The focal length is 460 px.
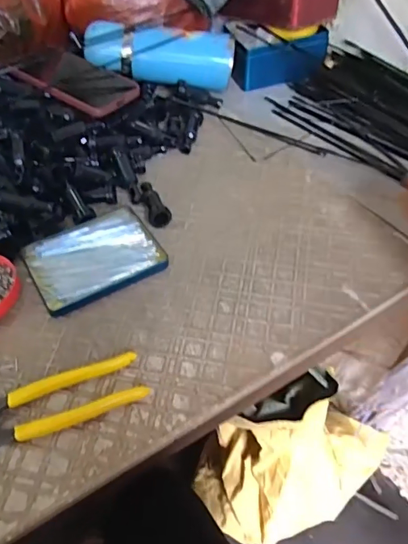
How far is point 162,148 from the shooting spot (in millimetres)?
585

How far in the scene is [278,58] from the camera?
66.6 cm

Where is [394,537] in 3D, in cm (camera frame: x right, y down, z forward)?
(41.7, 58.5, 99.6)

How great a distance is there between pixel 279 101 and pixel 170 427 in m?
0.494

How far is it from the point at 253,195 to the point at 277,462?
48.0 cm

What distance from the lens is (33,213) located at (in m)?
0.477

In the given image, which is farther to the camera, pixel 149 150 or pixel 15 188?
pixel 149 150

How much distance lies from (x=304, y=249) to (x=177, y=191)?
0.165 m

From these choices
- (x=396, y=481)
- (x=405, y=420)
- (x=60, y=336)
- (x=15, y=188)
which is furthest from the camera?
(x=396, y=481)

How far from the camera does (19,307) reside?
424 mm

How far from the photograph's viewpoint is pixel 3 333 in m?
0.407

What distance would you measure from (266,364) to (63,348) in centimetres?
17.9

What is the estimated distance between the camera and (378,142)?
0.587 metres

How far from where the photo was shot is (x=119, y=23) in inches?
24.63

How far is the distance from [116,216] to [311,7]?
0.409m

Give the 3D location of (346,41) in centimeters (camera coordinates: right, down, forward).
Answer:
(20.5, -33.2, 70.3)

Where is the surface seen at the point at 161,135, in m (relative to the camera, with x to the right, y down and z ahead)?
(-0.054, -0.168, 0.576)

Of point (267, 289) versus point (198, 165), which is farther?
point (198, 165)

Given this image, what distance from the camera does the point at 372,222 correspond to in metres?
0.505

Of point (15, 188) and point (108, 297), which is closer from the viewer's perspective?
point (108, 297)

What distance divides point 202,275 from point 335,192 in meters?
0.196

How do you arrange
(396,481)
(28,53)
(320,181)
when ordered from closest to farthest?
(320,181) → (28,53) → (396,481)

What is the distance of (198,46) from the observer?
24.51 inches
